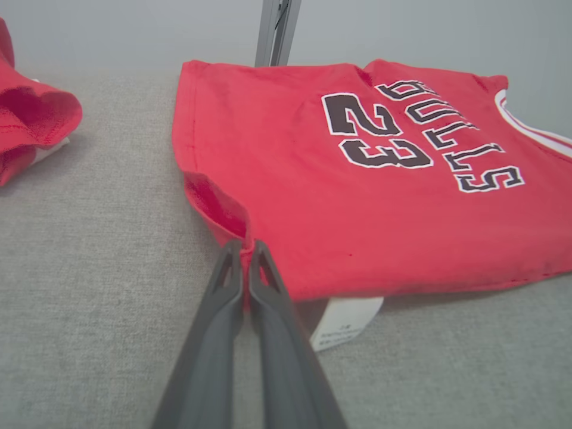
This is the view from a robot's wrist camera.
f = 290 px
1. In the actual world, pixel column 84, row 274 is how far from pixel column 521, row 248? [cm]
24 cm
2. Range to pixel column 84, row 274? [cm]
13 cm
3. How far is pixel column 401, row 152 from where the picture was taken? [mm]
246 mm
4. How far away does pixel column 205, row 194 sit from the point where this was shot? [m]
0.16 m
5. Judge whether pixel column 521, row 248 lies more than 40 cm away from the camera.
no
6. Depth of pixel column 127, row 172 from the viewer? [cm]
18 cm
